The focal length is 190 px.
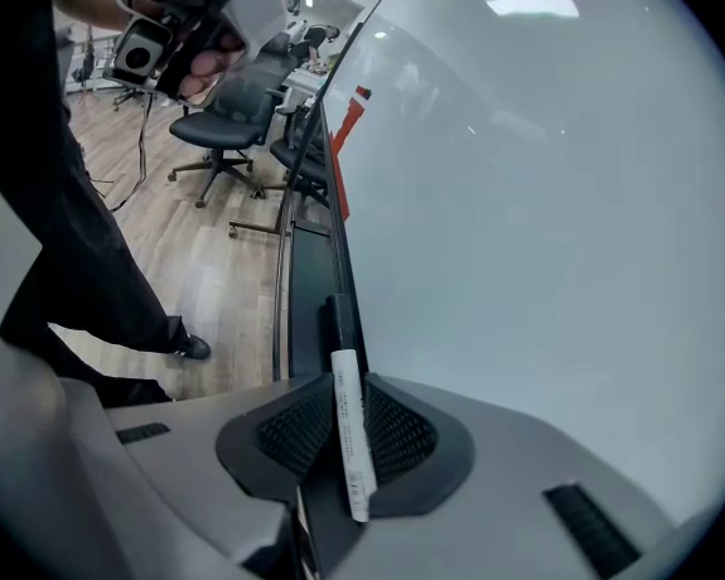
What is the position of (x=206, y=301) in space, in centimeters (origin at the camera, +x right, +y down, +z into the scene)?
(-82.2, 7.0, 83.0)

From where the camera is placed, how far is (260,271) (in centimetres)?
104.9

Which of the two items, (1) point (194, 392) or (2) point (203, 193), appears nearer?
(1) point (194, 392)

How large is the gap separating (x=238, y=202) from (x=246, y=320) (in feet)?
2.827

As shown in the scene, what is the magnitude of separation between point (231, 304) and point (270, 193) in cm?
91.9

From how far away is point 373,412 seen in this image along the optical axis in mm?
95

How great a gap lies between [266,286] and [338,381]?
3.550 ft

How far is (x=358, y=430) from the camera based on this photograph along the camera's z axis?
101 mm

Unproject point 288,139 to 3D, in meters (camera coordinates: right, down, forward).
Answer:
(-0.483, -0.988, 0.994)

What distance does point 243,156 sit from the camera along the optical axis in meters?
1.148

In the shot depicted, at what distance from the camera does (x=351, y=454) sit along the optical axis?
96mm

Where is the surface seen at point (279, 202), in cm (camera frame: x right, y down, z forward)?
(-63.5, -67.0, 129.9)

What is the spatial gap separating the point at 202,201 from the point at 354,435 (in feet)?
4.908

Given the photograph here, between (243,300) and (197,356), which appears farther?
(243,300)

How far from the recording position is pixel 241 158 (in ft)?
3.941

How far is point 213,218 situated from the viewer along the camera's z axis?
0.998 metres

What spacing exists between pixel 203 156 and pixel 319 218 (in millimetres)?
1133

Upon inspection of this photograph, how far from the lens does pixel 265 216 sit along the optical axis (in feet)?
3.943

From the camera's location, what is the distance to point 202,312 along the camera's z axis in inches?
31.63

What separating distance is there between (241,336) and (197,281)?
15.54 inches
